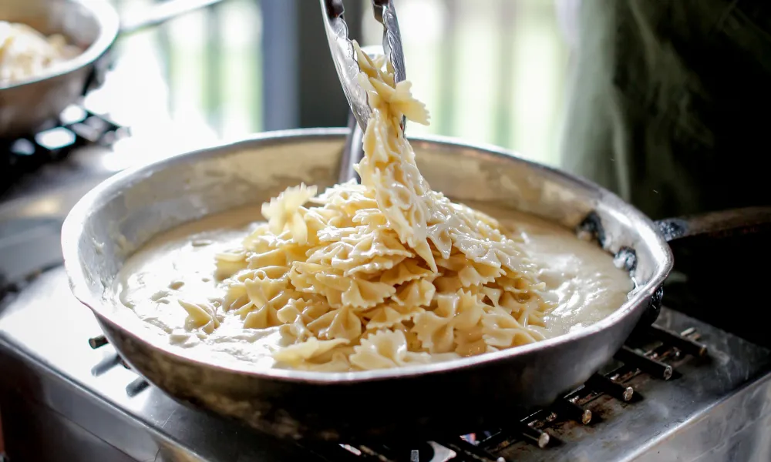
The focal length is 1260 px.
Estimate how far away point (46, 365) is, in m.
0.71
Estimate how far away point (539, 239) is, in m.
0.80
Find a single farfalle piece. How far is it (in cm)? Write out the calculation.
Position in the image: (385, 352)
Edges: (354, 352), (429, 355)
Apparent size = sqrt((429 - 354)^2 + (355 - 352)^2) = 75 px
Real size ≈ 3.7 cm
Depth = focal length * real size / apparent size = 1260 * 3.7 / 75 = 62.2 cm
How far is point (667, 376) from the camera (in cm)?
70.2
